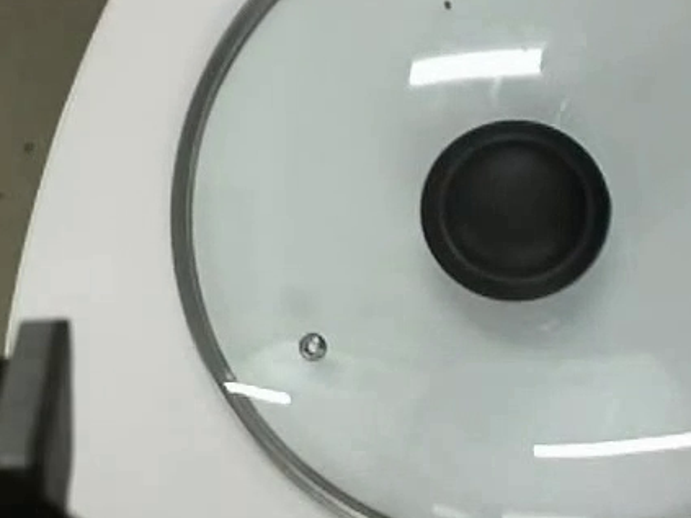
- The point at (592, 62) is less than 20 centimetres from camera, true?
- no
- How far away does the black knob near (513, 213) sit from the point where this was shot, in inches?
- 15.5 inches
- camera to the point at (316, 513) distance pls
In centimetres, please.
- 45.6 centimetres
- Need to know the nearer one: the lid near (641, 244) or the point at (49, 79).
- the lid near (641, 244)
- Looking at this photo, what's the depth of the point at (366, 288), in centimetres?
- 45.2 centimetres
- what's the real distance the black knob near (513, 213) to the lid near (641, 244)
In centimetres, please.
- 6.6 centimetres
